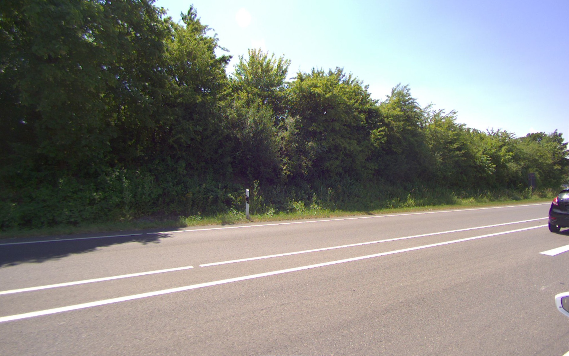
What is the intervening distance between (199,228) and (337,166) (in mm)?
11022

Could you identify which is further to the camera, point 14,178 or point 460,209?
point 460,209

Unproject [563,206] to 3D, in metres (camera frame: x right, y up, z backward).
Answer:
(7.74, -0.69, -8.16)

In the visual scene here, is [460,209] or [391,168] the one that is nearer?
[460,209]

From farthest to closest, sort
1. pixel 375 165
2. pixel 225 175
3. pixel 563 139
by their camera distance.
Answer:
pixel 563 139
pixel 375 165
pixel 225 175

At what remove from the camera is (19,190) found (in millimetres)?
9593

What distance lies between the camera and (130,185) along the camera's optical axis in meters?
11.1

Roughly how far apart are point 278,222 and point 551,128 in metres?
60.0

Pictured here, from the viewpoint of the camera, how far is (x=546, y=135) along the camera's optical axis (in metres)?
49.5

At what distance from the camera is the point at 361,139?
1920 centimetres

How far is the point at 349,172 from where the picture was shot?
18.9 meters

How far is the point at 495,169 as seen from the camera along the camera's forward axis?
31.3 m

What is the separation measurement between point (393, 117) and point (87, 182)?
1918cm

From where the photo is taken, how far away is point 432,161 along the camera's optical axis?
2445 centimetres

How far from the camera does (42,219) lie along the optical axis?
28.3ft

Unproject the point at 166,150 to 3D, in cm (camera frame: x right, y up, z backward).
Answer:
(-550, 130, -1333)

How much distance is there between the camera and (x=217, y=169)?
47.2ft

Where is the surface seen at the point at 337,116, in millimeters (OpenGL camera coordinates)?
(3134, 3816, -18174)

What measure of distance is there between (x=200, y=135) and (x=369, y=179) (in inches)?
462

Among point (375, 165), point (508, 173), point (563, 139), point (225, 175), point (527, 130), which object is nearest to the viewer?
point (225, 175)

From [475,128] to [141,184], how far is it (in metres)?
30.6

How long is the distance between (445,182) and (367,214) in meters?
16.4

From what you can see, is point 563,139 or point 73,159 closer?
point 73,159
